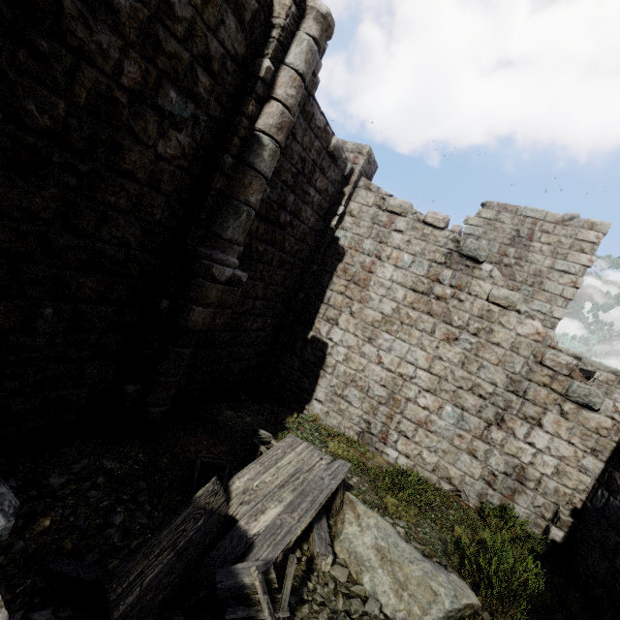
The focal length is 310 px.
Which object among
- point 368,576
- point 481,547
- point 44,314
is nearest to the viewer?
point 44,314

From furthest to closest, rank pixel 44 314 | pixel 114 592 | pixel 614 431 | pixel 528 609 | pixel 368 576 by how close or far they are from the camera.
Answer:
pixel 614 431 > pixel 528 609 > pixel 368 576 > pixel 44 314 > pixel 114 592

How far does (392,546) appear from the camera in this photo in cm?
481

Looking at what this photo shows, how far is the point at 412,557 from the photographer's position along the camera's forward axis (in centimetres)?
473

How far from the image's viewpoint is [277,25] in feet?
16.7

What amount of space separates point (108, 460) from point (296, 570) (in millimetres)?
3309

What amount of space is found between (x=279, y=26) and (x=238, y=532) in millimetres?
7661

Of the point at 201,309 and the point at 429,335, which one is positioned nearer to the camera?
the point at 201,309

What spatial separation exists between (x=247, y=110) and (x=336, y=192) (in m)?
4.77

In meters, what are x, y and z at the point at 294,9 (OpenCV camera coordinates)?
(-0.25, -4.98, 5.14)

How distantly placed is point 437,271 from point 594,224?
7340mm

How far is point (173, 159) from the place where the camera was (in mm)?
4723

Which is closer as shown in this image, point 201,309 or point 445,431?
point 201,309

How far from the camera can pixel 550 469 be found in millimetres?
7406

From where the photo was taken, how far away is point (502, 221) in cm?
1262

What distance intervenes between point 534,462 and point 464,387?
2.26 meters

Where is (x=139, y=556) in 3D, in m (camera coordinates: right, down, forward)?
(-1.70, 2.46, 3.10)

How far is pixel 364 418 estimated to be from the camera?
358 inches

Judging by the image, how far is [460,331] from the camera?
834cm

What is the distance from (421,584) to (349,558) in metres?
1.05

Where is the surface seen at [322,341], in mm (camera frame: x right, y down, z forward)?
(381, 991, 9758)

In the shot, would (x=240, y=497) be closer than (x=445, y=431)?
Yes

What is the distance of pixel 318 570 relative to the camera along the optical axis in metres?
4.38
